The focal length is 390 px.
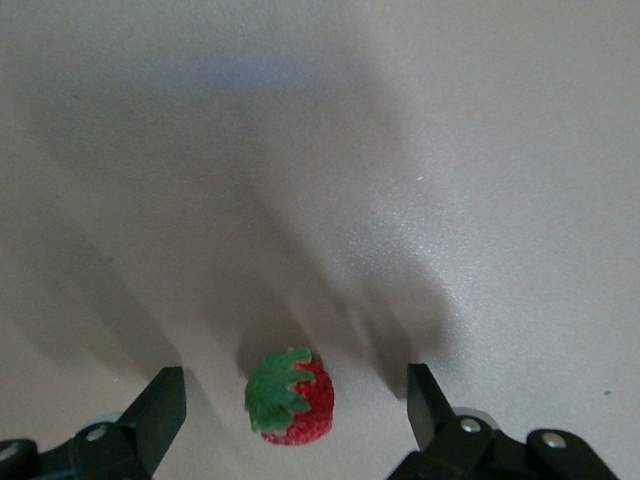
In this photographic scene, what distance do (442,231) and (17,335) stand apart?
16.0 centimetres

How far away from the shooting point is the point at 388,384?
0.478 feet

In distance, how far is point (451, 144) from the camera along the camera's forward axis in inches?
5.09

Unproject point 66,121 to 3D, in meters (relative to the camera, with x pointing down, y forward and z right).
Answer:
(-0.040, 0.128, -0.086)

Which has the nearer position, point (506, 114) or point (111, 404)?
point (506, 114)

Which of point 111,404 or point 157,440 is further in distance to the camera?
point 111,404

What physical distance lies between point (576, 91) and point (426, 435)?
12.2 cm

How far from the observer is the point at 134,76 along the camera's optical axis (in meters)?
0.13

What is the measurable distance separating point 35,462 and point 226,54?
130 millimetres

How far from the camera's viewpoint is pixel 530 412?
0.15 m

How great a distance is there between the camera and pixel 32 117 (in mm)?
128

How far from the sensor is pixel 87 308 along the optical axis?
0.461 feet

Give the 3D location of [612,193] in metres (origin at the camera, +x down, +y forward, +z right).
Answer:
(-0.017, 0.132, 0.100)

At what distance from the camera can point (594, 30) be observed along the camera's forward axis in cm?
12.3

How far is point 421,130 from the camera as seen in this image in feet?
0.42

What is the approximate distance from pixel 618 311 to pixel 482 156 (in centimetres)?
7.7

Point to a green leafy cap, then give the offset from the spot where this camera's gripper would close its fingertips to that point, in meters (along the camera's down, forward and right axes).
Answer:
[291, 398], offset (-0.009, -0.040, 0.001)
